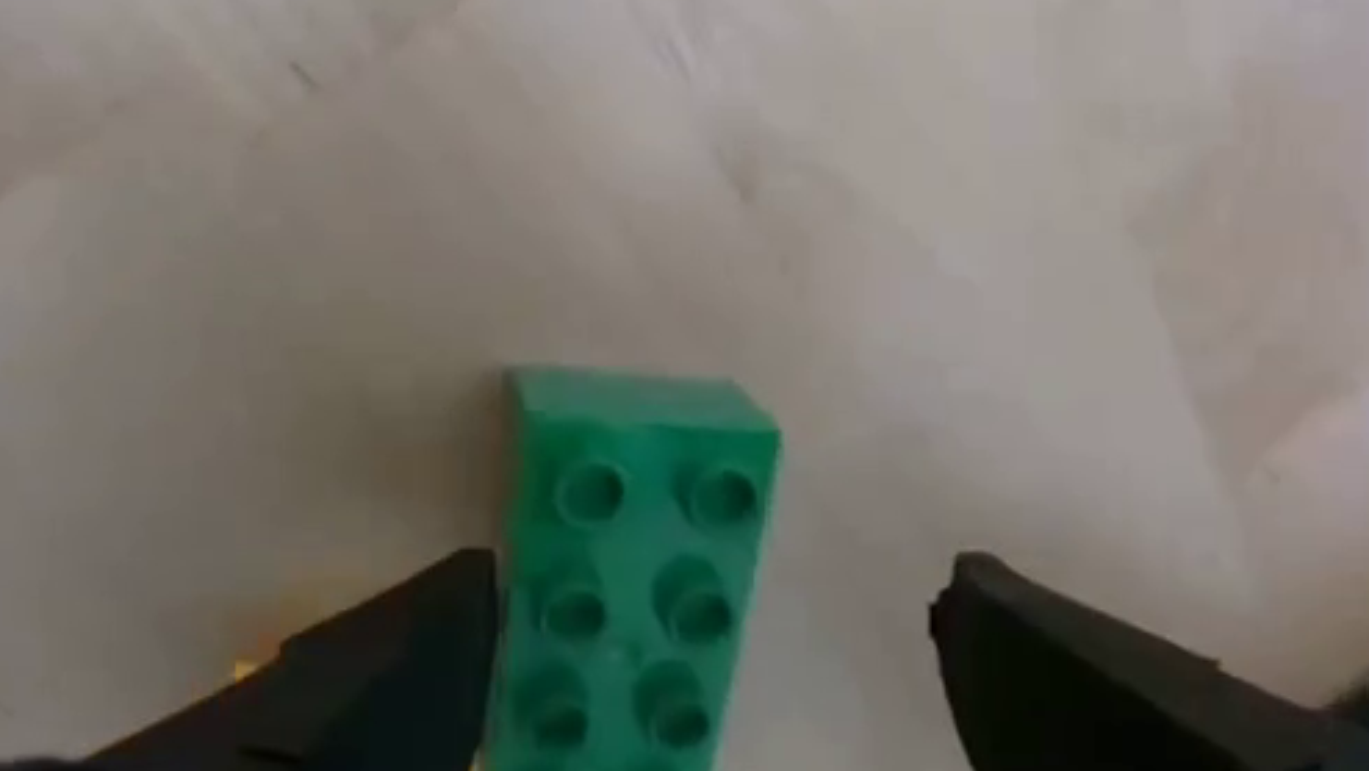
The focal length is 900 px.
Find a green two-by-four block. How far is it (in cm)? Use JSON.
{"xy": [630, 647], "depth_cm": 10.7}
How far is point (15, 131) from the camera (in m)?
0.094
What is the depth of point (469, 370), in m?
0.114
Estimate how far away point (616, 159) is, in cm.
10.9
